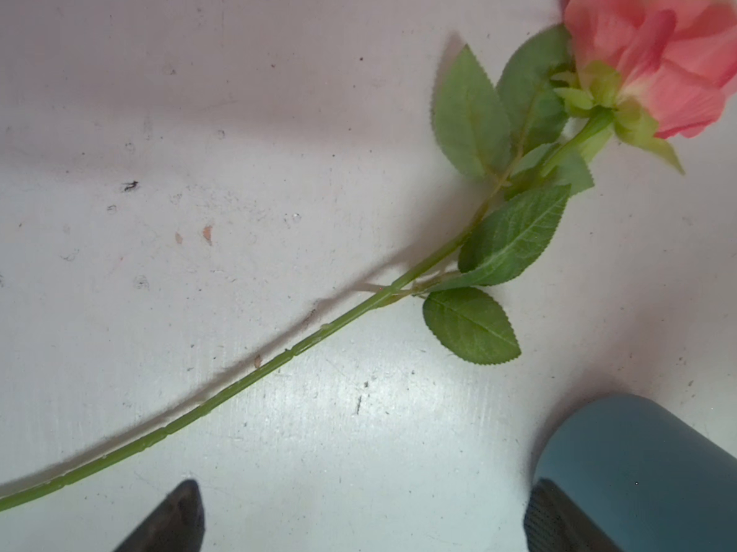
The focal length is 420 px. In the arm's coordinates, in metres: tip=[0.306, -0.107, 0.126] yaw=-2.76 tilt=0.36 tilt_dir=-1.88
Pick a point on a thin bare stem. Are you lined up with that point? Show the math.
Thin bare stem: pixel (179, 424)
Spot straight below the gripper: (311, 335)
Offset right in the picture ≈ -0.064 m
Offset up in the picture ≈ -0.037 m
Picture right, in the arm's axes = (cos(yaw), sin(yaw)) = (cos(-2.76), sin(-2.76)) = (-0.928, -0.372)
Picture up, in the arm's axes = (-sin(yaw), cos(yaw)) = (0.372, -0.928)
Move = offset right × picture right + offset up × picture up = -0.064 × (-0.928, -0.372) + (-0.037) × (0.372, -0.928) = (0.046, 0.058) m
Target = tip + move = (0.306, -0.107) + (0.046, 0.058) = (0.352, -0.049) m
Distance to move = √(0.046² + 0.058²) = 0.074 m
Lined up (within 0.02 m)? 0.074 ≥ 0.02, so no
